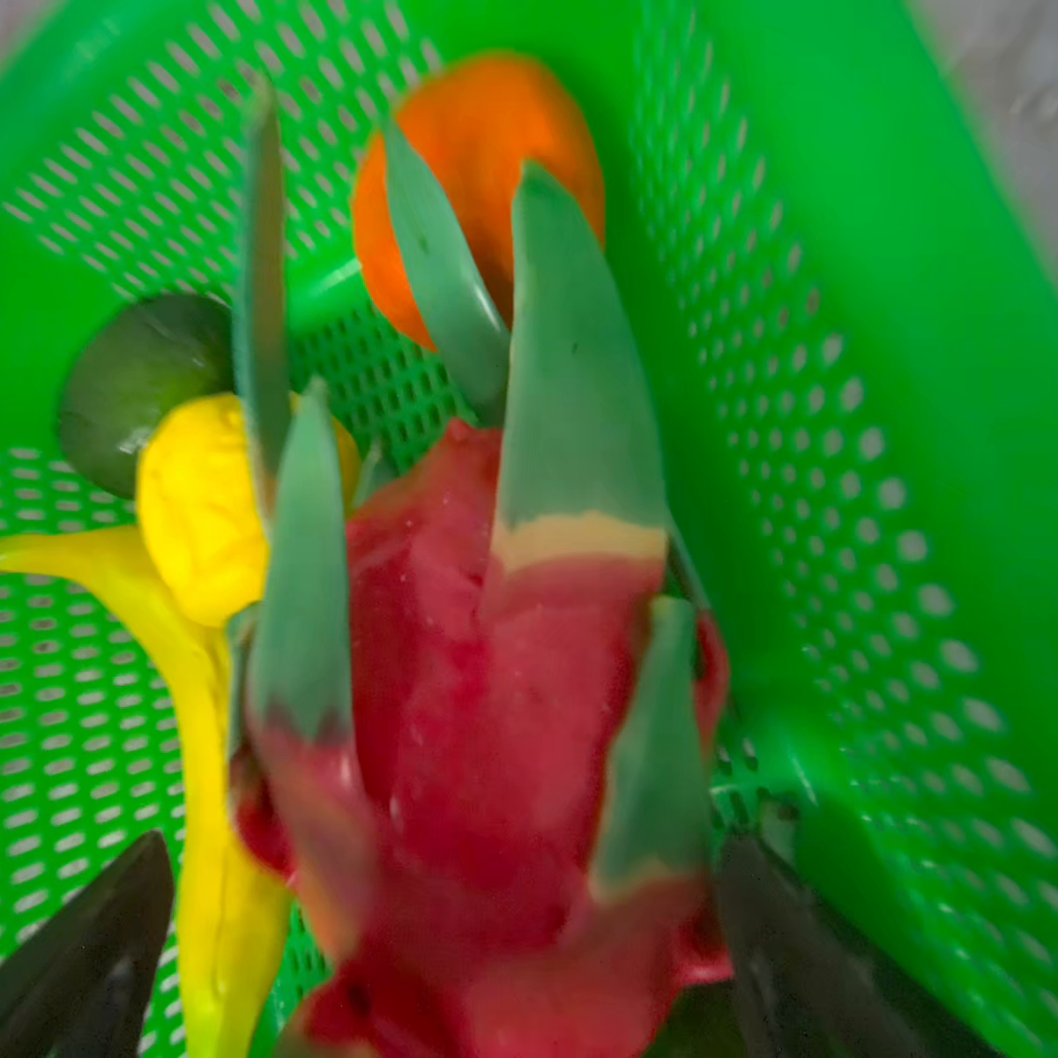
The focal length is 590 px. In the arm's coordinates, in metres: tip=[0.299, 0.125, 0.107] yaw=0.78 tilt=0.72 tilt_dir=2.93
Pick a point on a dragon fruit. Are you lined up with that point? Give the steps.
Dragon fruit: at (479, 692)
Going straight down, the gripper lands at: (453, 861)
Offset right in the image ≈ 0.003 m
Offset up in the image ≈ 0.025 m
Image right, in the arm's axes = (cos(yaw), sin(yaw)) = (cos(0.78), sin(0.78)) = (0.711, 0.703)
Image up, in the arm's axes = (-sin(yaw), cos(yaw)) = (-0.703, 0.711)
Move = offset right × image right + offset up × image up = 0.003 × (0.711, 0.703) + 0.025 × (-0.703, 0.711) = (-0.015, 0.020) m
New position = tip + move = (0.299, 0.125) + (-0.015, 0.020) = (0.284, 0.145) m
Distance to move = √((-0.015)² + 0.020²) = 0.025 m
Lined up (within 0.02 m)? 0.025 ≥ 0.02, so no
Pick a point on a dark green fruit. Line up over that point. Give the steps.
Dark green fruit: at (155, 361)
Going straight down, the gripper lands at: (453, 861)
Offset right in the image ≈ -0.125 m
Offset up in the image ≈ 0.112 m
Image right, in the arm's axes = (cos(yaw), sin(yaw)) = (cos(0.78), sin(0.78)) = (0.711, 0.703)
Image up, in the arm's axes = (-sin(yaw), cos(yaw)) = (-0.703, 0.711)
Move = offset right × image right + offset up × image up = -0.125 × (0.711, 0.703) + 0.112 × (-0.703, 0.711) = (-0.168, -0.008) m
New position = tip + move = (0.299, 0.125) + (-0.168, -0.008) = (0.131, 0.117) m
Distance to move = √((-0.168)² + (-0.008)²) = 0.168 m
Lined up already (within 0.02 m)? 0.168 ≥ 0.02, so no
